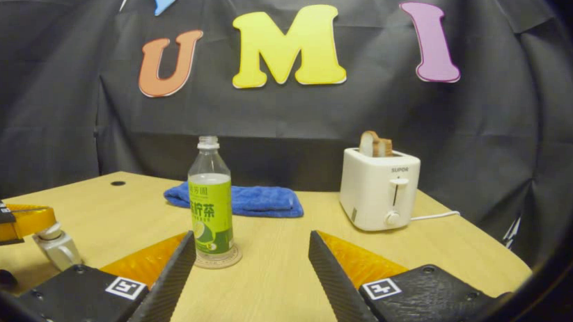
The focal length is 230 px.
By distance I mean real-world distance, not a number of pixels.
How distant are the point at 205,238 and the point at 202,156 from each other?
13.8 centimetres

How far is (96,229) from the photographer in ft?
1.03

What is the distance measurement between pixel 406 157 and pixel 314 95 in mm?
339

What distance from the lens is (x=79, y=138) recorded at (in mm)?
768

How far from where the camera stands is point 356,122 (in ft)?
1.93

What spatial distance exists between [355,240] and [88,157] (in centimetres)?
125.6

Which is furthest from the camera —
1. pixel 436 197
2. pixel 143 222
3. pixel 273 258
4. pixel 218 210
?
pixel 436 197

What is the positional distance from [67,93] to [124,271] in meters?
1.25

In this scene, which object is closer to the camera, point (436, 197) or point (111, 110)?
point (436, 197)

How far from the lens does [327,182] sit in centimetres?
66.9

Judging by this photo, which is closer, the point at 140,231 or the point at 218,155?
the point at 218,155

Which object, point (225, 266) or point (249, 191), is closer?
point (225, 266)

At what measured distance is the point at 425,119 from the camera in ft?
1.72

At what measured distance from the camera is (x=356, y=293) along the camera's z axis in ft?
0.25

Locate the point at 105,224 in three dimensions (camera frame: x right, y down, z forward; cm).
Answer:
(-38.2, 17.4, 34.8)

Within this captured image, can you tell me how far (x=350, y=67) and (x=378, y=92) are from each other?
11.5 cm

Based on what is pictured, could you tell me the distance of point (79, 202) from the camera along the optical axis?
41.9 cm

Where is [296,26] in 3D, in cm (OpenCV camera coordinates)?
(4.9, -48.4, 59.5)

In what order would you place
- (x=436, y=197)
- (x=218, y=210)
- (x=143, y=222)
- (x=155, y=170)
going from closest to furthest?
1. (x=218, y=210)
2. (x=143, y=222)
3. (x=436, y=197)
4. (x=155, y=170)

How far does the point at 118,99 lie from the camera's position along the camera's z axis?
806 millimetres

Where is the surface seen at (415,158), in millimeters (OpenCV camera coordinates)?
(252, 1, 380)

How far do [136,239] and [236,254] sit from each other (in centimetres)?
19.5

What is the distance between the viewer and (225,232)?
307 millimetres
